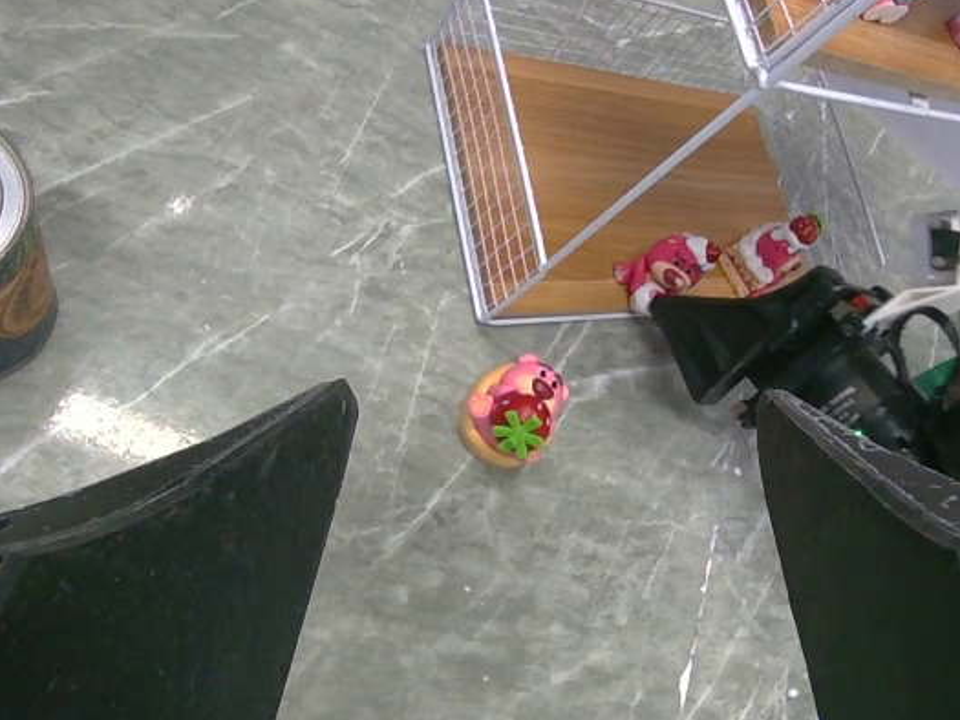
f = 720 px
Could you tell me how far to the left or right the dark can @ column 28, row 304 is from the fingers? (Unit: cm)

Left by 20.3 centimeters.

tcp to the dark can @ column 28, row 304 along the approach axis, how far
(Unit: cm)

8.9 centimeters.

